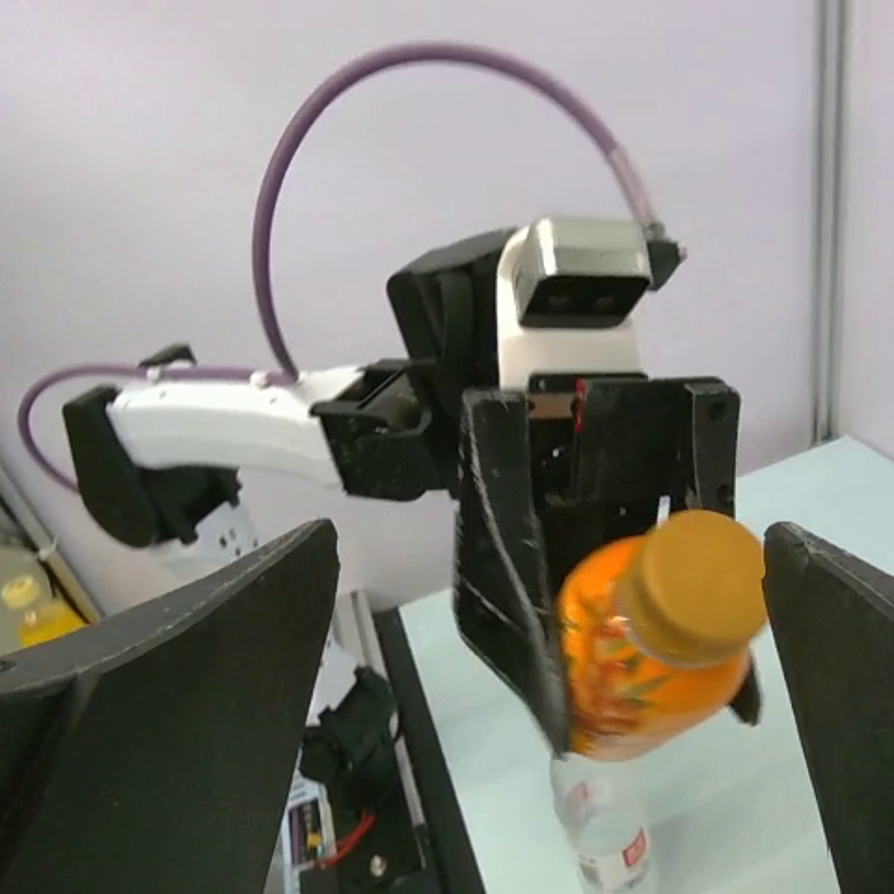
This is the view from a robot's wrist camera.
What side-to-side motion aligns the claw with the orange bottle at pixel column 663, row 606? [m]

0.030 metres to the right

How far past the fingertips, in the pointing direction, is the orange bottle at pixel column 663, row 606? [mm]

7 millimetres

